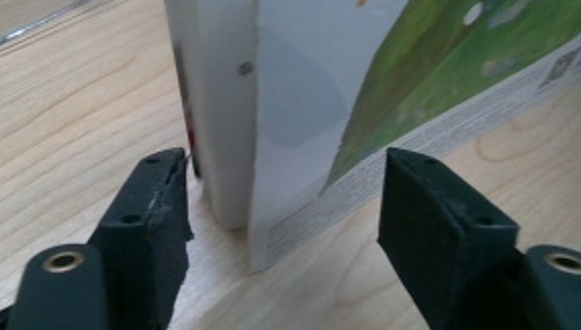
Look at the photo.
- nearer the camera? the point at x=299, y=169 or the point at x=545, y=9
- The point at x=299, y=169
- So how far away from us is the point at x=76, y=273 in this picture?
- 5.9 cm
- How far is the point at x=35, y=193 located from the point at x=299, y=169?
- 9.3 cm
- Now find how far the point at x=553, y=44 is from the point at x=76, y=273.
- 15.4 cm
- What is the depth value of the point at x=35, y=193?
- 13.8 cm
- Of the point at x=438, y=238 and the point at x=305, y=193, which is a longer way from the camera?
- The point at x=305, y=193
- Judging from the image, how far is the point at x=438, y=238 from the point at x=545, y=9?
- 8.7 cm
